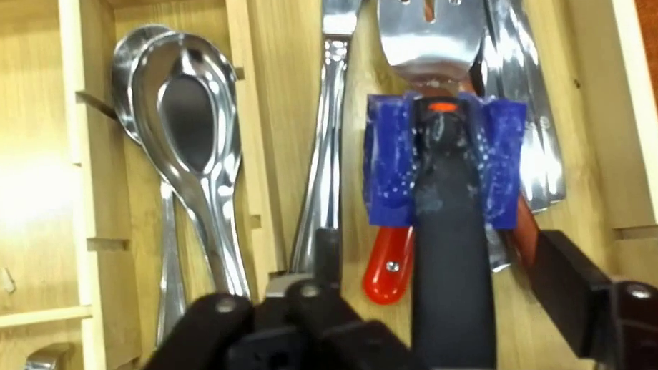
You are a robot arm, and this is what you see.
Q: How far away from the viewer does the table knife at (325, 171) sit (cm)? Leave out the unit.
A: 22.1
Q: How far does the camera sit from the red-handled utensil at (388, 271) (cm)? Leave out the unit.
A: 21.5
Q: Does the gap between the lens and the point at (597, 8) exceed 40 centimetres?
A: No
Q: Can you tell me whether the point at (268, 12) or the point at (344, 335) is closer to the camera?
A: point at (344, 335)
